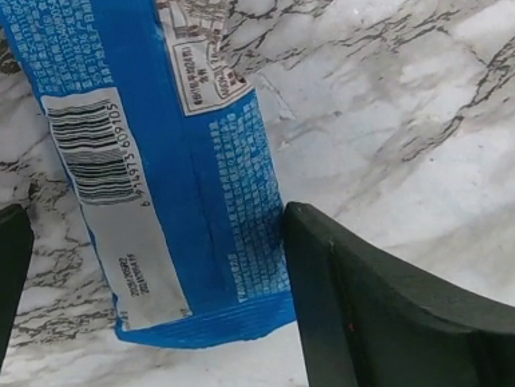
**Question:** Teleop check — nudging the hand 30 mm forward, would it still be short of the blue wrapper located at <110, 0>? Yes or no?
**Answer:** no

